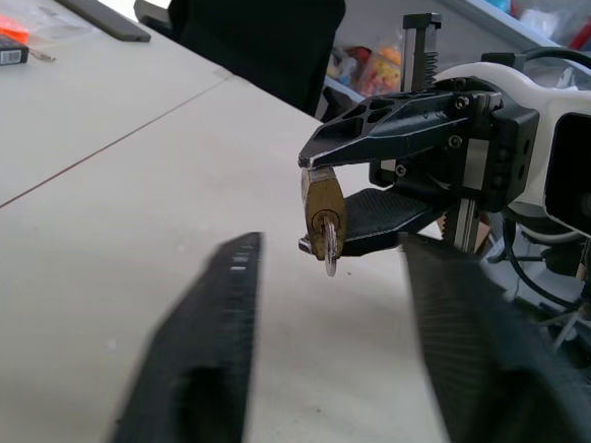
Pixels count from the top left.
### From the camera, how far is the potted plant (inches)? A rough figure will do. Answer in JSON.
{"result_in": null}

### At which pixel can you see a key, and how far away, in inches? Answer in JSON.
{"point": [329, 246], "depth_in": 4}

